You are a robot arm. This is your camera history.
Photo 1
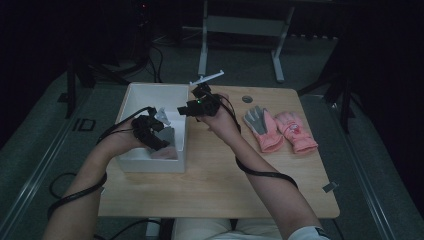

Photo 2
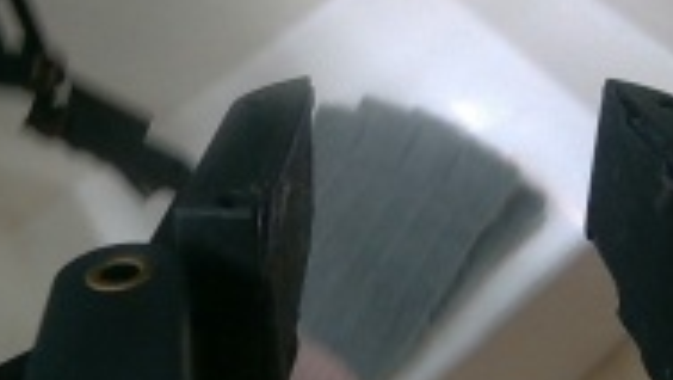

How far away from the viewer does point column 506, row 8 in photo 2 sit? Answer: 350 mm
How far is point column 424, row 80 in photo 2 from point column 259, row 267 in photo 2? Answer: 276 mm
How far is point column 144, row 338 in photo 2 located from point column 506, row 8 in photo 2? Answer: 316 mm
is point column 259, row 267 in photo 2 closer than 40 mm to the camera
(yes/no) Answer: no
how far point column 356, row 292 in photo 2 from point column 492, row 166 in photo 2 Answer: 72 mm
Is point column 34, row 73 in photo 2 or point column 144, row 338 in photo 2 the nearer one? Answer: point column 144, row 338 in photo 2
